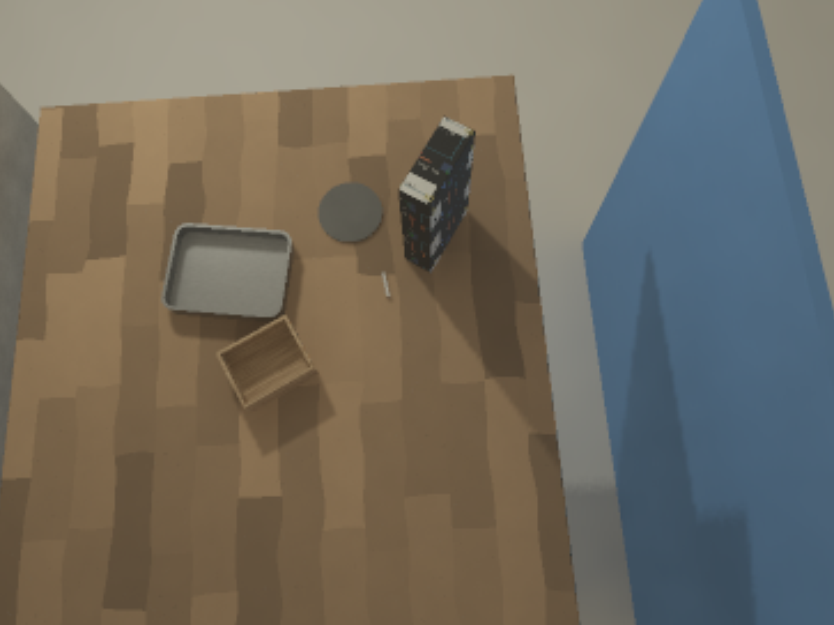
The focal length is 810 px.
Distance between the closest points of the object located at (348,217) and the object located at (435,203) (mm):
59 millimetres
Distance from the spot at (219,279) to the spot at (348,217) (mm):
203 millimetres
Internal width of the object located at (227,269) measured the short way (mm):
118 millimetres
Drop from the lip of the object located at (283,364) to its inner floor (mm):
37 millimetres
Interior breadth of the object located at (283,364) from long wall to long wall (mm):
75 millimetres
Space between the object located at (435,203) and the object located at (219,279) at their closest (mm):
160 millimetres
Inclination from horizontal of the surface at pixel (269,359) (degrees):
0°
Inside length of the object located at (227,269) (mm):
159 millimetres
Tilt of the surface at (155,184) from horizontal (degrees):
0°
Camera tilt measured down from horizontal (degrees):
75°
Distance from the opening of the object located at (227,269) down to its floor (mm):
22 millimetres
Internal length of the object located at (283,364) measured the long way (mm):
96 millimetres
